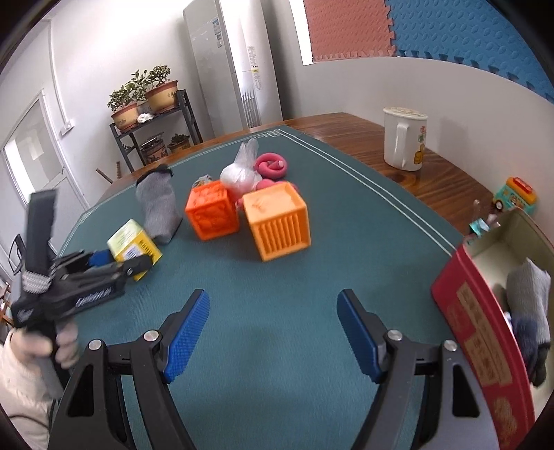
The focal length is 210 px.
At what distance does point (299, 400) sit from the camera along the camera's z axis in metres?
0.12

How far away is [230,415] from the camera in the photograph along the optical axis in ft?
0.37

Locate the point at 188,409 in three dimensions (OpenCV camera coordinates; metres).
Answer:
(-0.066, 0.136, 0.116)

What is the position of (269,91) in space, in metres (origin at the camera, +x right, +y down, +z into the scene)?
(-0.019, -0.930, 1.134)

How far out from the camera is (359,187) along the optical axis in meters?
0.29

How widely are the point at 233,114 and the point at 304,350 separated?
4.457 feet

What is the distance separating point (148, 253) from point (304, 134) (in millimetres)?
468

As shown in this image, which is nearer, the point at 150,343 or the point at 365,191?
the point at 150,343

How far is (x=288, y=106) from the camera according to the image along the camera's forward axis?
136.6cm

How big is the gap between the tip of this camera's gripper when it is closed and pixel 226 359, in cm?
7.6

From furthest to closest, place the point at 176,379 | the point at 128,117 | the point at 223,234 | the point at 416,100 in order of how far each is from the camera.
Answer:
the point at 128,117
the point at 416,100
the point at 223,234
the point at 176,379

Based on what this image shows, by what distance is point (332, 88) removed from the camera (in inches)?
27.69

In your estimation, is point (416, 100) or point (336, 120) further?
point (336, 120)

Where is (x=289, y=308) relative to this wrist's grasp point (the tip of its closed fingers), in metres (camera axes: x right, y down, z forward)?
(0.013, 0.025, 0.045)

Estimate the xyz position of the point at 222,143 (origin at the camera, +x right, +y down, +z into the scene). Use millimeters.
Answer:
(-152, -284, 595)

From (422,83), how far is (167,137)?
1.74m

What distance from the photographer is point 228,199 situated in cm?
23.9

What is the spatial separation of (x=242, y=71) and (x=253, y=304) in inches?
50.59

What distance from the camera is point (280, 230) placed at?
0.659ft

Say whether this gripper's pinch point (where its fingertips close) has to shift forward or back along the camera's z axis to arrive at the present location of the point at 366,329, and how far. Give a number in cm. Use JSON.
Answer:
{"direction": "back", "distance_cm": 5.4}

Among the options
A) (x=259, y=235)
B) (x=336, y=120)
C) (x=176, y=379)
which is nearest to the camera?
(x=176, y=379)

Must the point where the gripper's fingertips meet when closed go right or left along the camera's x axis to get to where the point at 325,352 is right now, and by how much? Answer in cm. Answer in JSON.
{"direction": "right", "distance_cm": 3.9}

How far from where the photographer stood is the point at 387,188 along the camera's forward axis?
0.889 ft

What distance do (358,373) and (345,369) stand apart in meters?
0.01

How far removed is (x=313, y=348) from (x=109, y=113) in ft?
7.07

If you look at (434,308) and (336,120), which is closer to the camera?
(434,308)

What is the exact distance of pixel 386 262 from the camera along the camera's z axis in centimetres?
18.7
